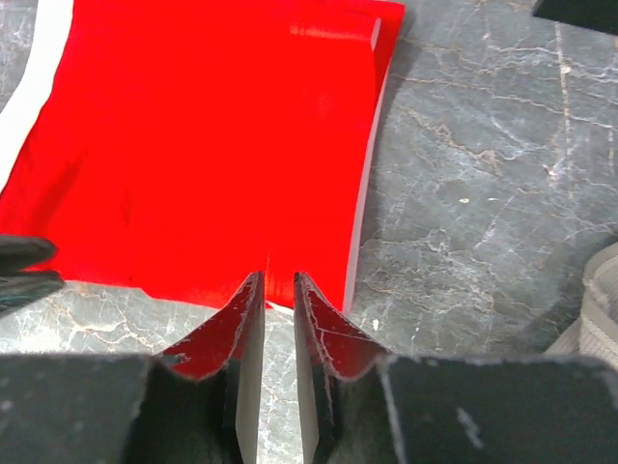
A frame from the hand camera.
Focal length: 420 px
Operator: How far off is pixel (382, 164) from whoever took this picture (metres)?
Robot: I'd estimate 0.207 m.
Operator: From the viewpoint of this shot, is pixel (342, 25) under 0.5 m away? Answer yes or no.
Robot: Yes
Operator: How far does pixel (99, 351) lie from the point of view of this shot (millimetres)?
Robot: Estimated at 256 mm.
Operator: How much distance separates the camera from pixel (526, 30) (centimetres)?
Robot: Maybe 18.9 cm.
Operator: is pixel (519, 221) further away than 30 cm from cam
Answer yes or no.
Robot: No
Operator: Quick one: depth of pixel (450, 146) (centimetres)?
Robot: 20.0 cm or so.
